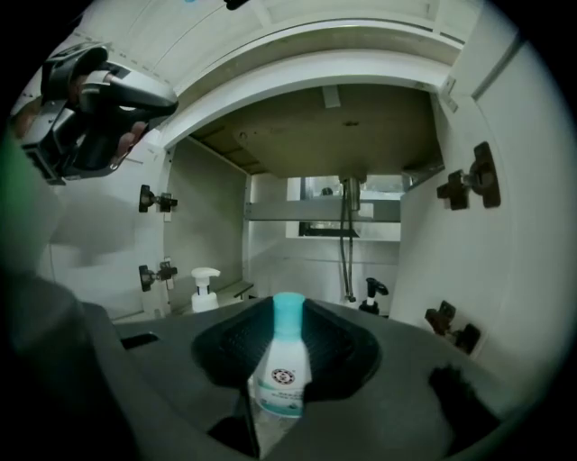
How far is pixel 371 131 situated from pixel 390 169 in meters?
0.17

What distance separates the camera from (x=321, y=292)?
0.58 metres

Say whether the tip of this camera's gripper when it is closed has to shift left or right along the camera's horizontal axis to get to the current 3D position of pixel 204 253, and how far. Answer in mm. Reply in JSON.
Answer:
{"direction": "left", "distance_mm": 282}

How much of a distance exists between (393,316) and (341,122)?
0.46m

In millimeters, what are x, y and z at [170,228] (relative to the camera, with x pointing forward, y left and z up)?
(297, 321, 11)

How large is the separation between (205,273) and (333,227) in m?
0.76

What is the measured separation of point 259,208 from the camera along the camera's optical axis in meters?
0.62

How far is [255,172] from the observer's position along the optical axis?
0.62 meters

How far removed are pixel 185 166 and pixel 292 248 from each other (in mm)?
513

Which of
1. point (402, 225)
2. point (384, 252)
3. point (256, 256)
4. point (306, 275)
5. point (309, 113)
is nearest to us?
point (309, 113)

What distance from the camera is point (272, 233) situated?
0.64m

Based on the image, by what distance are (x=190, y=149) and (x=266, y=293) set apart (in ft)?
2.25

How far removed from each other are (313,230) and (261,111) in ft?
2.38

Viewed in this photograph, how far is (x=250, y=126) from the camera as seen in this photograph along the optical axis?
0.22 meters

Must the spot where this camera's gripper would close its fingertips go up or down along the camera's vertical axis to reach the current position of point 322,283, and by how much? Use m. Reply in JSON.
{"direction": "down", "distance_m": 0.176}

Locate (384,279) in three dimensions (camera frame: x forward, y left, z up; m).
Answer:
(0.491, -0.407, -0.203)

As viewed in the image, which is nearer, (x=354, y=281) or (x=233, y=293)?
(x=233, y=293)

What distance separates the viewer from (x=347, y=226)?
49.1 cm

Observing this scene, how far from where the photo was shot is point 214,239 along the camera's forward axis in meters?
0.46

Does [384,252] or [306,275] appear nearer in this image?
[384,252]

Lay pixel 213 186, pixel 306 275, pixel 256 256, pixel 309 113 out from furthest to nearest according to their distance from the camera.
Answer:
1. pixel 256 256
2. pixel 306 275
3. pixel 213 186
4. pixel 309 113

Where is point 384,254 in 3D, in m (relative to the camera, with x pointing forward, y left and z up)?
(0.486, -0.391, -0.091)

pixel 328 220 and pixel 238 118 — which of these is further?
pixel 328 220

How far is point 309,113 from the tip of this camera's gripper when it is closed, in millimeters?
265

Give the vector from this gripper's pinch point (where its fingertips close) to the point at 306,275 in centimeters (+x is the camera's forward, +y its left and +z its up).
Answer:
(49.0, -8.3, -14.2)

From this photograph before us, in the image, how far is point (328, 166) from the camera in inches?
13.34

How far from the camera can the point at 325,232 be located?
828 millimetres
